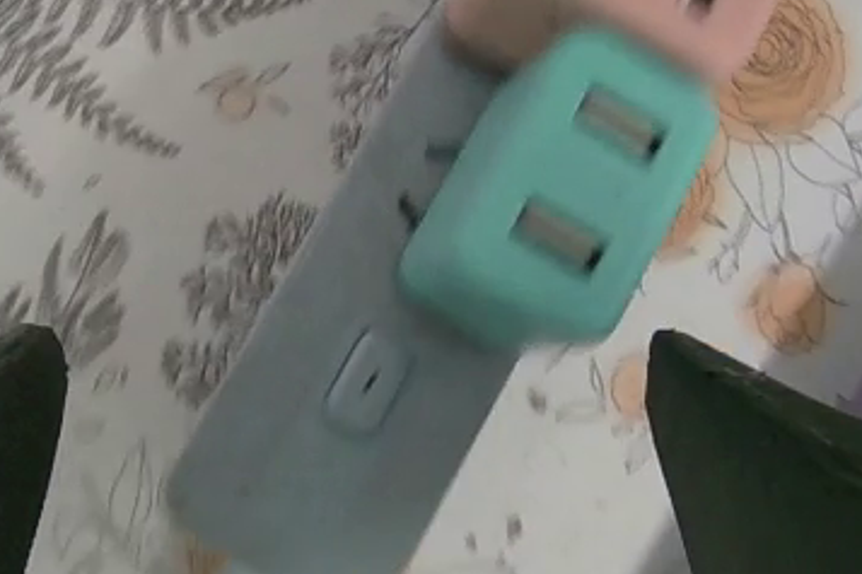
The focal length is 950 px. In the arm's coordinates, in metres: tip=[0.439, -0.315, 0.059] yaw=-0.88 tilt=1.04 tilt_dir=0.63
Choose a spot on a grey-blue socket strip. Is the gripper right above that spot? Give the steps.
Grey-blue socket strip: at (317, 399)
Spot straight below the gripper: (351, 347)
Error right in the picture ≈ -0.006 m
Error up in the picture ≈ -0.008 m
Picture right, in the arm's axes = (cos(yaw), sin(yaw)) = (cos(-0.88), sin(-0.88)) = (0.637, -0.771)
Picture up, in the arm's axes = (-sin(yaw), cos(yaw)) = (0.771, 0.637)
Move = error right × picture right + error up × picture up = -0.006 × (0.637, -0.771) + (-0.008) × (0.771, 0.637) = (-0.010, 0.000) m
New position = tip + move = (0.439, -0.315) + (-0.010, 0.000) = (0.429, -0.315) m
Length of the move = √((-0.010)² + 0.000²) = 0.010 m
Lined up (within 0.02 m)? 0.010 < 0.02, so yes
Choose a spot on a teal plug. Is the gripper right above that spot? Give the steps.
Teal plug: at (558, 215)
Spot straight below the gripper: (351, 347)
Error right in the picture ≈ 0.025 m
Error up in the picture ≈ 0.016 m
Picture right, in the arm's axes = (cos(yaw), sin(yaw)) = (cos(-0.88), sin(-0.88)) = (0.637, -0.771)
Picture up, in the arm's axes = (-sin(yaw), cos(yaw)) = (0.771, 0.637)
Move = error right × picture right + error up × picture up = 0.025 × (0.637, -0.771) + 0.016 × (0.771, 0.637) = (0.028, -0.009) m
New position = tip + move = (0.439, -0.315) + (0.028, -0.009) = (0.467, -0.324) m
Length of the move = √(0.028² + (-0.009)²) = 0.029 m
Lined up (within 0.02 m)? 0.029 ≥ 0.02, so no
